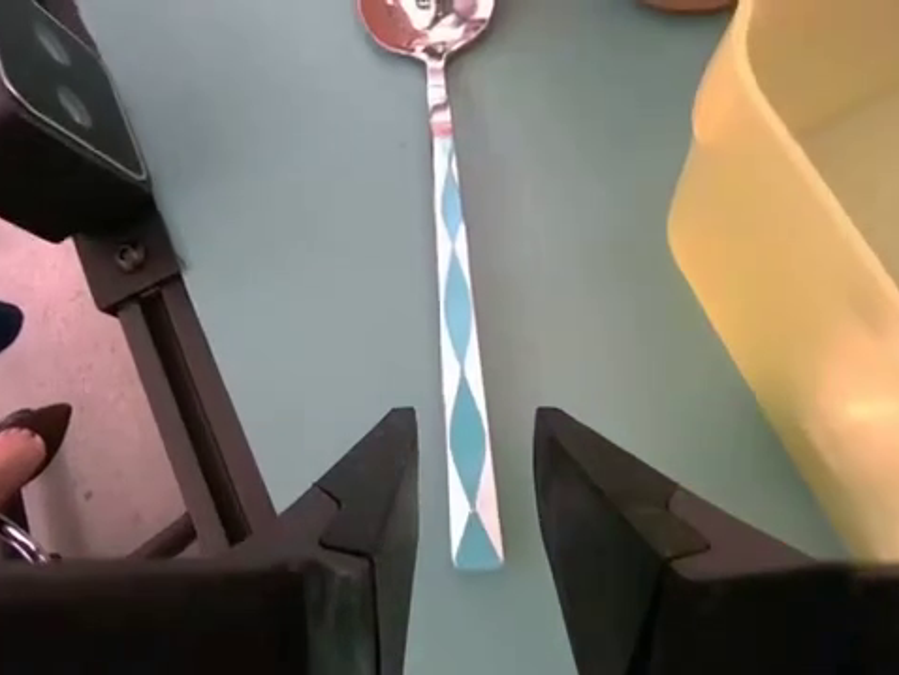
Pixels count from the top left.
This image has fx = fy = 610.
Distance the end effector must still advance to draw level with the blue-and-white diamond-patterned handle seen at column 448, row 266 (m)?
About 0.049 meters

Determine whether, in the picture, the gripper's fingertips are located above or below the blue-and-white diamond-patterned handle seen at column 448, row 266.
Below

